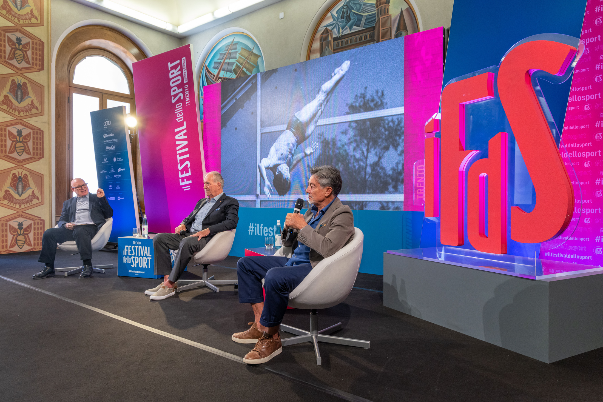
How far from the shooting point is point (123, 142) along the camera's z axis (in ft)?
20.1

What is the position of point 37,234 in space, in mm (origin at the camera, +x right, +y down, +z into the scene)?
(-4752, 607, 6848)

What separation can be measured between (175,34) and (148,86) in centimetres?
462

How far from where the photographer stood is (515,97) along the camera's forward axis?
2510 mm

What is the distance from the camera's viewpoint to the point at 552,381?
2.00m

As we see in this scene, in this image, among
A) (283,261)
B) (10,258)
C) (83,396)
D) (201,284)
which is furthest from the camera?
(10,258)

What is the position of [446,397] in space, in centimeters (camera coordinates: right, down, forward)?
(70, 95, 184)

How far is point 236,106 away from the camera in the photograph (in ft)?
22.8

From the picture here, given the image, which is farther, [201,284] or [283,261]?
[201,284]

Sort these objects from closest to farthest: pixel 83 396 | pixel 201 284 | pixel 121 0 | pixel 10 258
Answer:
1. pixel 83 396
2. pixel 201 284
3. pixel 10 258
4. pixel 121 0

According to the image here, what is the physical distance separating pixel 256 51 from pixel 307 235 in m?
6.62

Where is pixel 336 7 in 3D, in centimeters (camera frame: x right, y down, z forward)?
(62, -341, 671)

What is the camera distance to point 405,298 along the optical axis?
3.21m

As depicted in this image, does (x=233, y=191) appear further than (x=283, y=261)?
Yes

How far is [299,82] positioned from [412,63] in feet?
6.21

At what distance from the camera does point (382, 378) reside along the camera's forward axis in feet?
6.70

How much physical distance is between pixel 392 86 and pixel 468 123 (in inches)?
86.4

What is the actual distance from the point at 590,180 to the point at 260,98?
4929 mm

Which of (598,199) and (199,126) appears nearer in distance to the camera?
(598,199)

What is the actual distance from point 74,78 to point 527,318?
8.56m

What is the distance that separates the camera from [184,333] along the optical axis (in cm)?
271

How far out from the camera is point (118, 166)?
20.6 feet

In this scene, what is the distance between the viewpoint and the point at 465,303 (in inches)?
107
